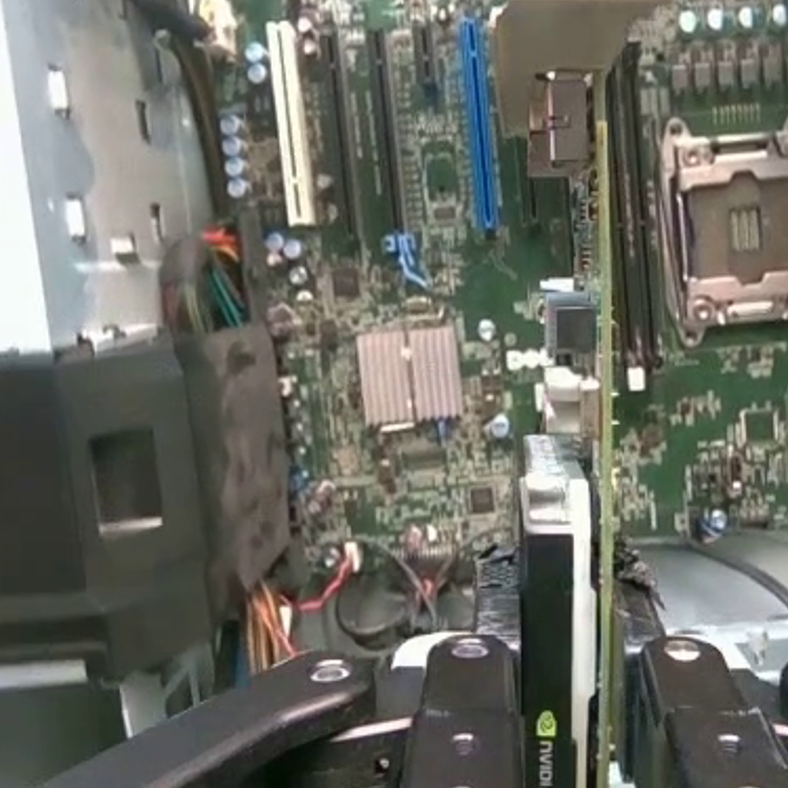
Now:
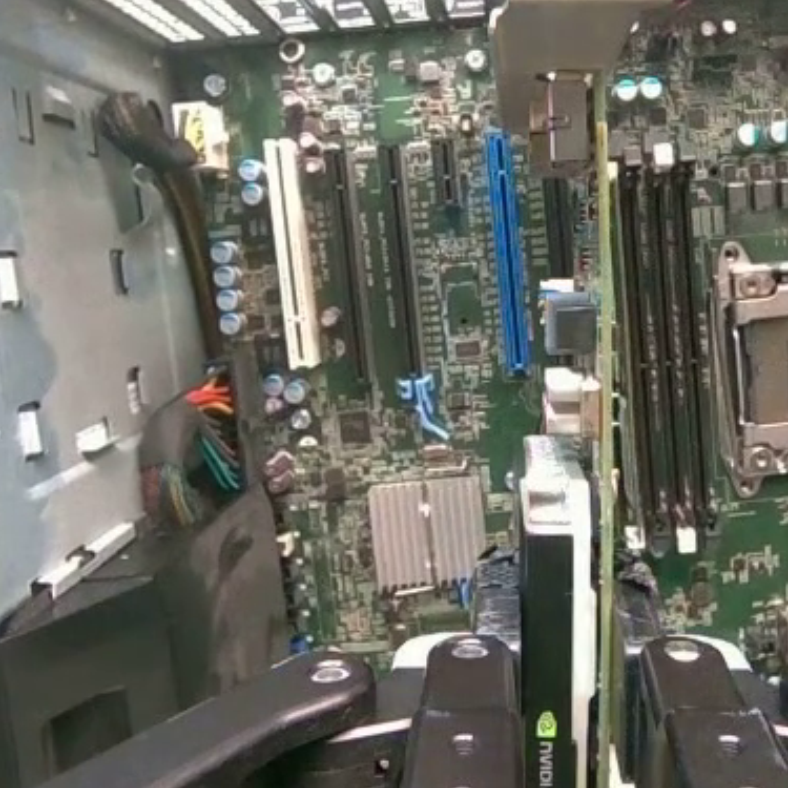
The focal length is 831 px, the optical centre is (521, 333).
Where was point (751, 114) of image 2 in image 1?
[692, 6]
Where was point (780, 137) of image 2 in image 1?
[717, 25]
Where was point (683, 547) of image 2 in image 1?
[634, 385]
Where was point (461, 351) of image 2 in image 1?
[439, 215]
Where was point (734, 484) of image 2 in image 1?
[680, 334]
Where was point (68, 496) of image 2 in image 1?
[104, 282]
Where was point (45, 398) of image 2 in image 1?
[87, 196]
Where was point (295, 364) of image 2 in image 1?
[293, 221]
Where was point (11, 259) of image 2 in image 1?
[61, 74]
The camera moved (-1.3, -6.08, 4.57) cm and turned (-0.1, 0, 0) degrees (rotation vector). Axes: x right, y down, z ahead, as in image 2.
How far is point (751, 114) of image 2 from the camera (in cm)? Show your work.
Same point in image 1: (692, 6)
Lens distortion: small
Corrected for the turn = (692, 6) rotated by (0.1, 0, 0) degrees = (692, 4)
Disparity in y = 4 - 114 = -110 px
Pixels from centre = 4 - 333 = -329 px
Depth = (focal length * move down - pixels from centre * move ahead) / disparity = (831 * (-6.08) - (-329) * 4.57) / (-110) = (-5052.48 - (-1503.53)) / (-110) = -3548.95 / (-110) = 32.3 cm
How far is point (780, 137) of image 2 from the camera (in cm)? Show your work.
Same point in image 1: (717, 25)
Lens distortion: small
Corrected for the turn = (717, 25) rotated by (0.1, 0, 0) degrees = (717, 23)
Disparity in y = 23 - 137 = -114 px
Pixels from centre = 23 - 333 = -310 px
Depth = (focal length * move down - pixels from centre * move ahead) / disparity = (831 * (-6.08) - (-310) * 4.57) / (-114) = (-5052.48 - (-1416.7)) / (-114) = -3635.78 / (-114) = 31.9 cm
